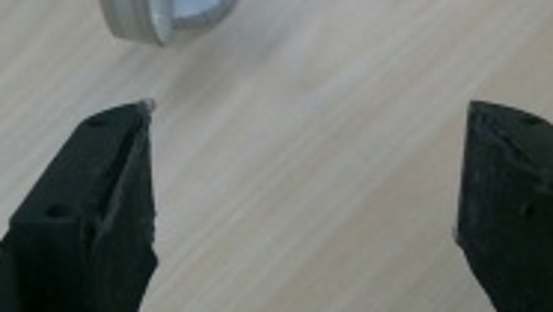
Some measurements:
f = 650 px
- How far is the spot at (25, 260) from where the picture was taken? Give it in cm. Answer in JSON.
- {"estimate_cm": 7.0}
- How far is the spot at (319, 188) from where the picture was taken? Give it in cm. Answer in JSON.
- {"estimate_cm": 27.9}
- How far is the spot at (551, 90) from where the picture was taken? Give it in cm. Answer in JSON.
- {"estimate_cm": 28.4}
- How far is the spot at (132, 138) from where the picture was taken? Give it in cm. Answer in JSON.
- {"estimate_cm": 9.1}
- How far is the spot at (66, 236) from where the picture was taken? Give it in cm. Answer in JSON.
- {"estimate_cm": 7.0}
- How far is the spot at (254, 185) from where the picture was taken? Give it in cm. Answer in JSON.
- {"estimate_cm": 27.9}
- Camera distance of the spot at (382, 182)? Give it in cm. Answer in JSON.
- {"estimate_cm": 27.9}
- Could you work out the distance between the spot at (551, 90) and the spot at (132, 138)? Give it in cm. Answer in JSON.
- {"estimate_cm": 24.0}
